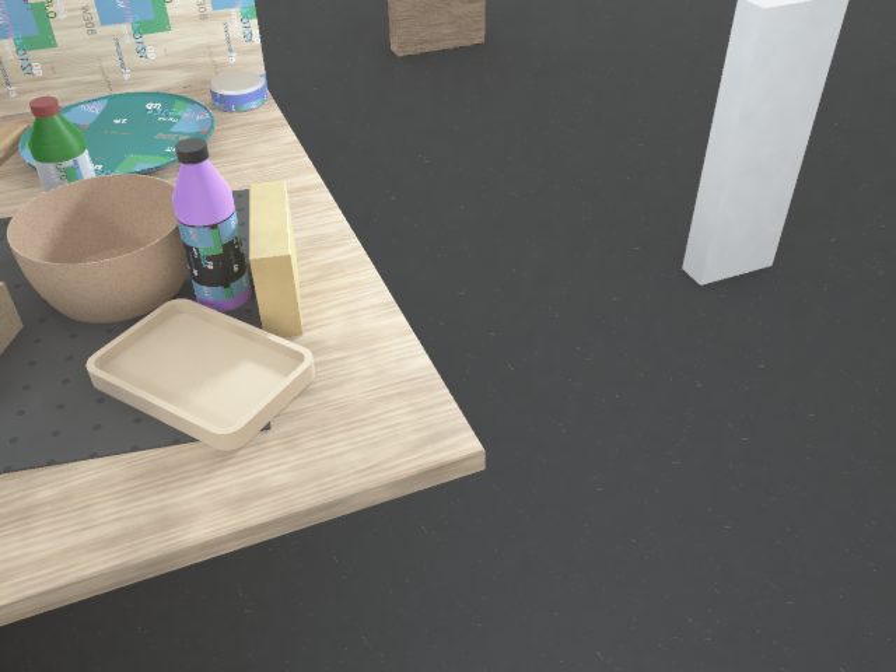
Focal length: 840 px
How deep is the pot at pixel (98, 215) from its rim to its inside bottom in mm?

85 mm

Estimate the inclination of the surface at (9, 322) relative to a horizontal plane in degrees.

90°

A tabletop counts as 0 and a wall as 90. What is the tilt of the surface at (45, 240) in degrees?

78°

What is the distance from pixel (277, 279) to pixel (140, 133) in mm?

552 mm

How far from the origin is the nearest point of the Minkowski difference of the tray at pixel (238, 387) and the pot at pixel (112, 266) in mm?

16 mm

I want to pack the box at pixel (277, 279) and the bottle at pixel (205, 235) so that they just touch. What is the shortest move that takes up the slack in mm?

13 mm

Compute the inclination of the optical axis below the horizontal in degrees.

40°

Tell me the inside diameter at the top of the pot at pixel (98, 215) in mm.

177 mm

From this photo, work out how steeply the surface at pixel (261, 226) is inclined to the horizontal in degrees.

0°

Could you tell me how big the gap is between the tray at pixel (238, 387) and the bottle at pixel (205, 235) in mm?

14 mm

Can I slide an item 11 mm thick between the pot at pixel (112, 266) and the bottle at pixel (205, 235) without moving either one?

no

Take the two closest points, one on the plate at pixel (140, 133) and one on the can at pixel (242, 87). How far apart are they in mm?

22 mm

